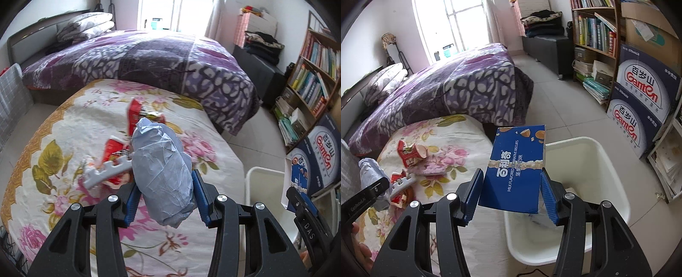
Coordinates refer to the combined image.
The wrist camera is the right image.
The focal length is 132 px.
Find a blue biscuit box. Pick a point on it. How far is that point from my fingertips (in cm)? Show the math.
Where the fingertips would meet: at (512, 175), depth ≈ 12.9 cm
Blue biscuit box: at (516, 168), depth ≈ 11.4 cm
Forward = object depth - fingertip depth = 11.4 - 12.9 = -1.5 cm
Right of the fingertips ≈ 0.4 cm
Down from the fingertips ≈ -1.1 cm
Straight-line distance = sqrt(forward^2 + right^2 + down^2) = sqrt((-1.5)^2 + 0.4^2 + (-1.1)^2) = 1.9 cm
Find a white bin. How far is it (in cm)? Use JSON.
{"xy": [598, 174], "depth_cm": 24.6}
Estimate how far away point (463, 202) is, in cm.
7.2
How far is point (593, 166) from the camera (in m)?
0.27
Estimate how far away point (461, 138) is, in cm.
34.8
